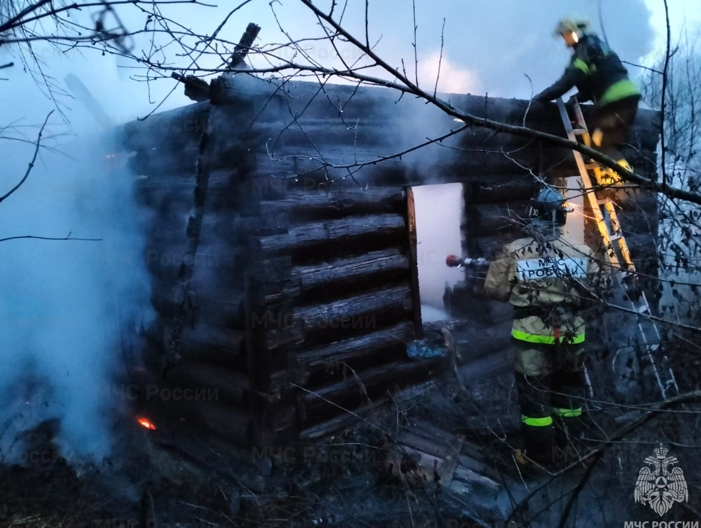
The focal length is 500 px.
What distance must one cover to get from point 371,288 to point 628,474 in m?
2.66

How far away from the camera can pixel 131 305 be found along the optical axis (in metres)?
6.19

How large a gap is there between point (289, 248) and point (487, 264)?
6.73 ft

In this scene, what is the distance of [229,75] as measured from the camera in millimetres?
4066

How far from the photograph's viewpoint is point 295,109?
4.49 meters

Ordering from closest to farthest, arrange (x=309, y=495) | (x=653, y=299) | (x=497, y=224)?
(x=309, y=495)
(x=653, y=299)
(x=497, y=224)

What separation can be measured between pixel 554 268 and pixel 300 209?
2.22 meters

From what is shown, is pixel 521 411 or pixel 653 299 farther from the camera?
pixel 653 299

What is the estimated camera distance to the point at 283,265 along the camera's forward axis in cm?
437

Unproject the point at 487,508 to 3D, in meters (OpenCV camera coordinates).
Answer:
(1.02, 1.81, 3.82)

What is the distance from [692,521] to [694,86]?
505 inches

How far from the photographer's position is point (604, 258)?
5619mm

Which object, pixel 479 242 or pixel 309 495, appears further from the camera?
pixel 479 242

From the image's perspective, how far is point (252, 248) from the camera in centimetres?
429

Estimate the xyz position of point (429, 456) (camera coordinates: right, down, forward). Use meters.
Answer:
(0.68, 1.65, 4.37)

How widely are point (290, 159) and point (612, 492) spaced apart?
3.68 metres

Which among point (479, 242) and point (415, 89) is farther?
point (479, 242)

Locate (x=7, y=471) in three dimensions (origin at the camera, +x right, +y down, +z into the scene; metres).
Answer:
(-3.01, 1.81, 4.39)

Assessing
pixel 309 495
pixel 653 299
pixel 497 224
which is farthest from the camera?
pixel 497 224

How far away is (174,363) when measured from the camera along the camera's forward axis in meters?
4.35

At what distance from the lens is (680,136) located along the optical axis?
10.2 m

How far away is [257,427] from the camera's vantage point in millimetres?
4524

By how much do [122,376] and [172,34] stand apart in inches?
213
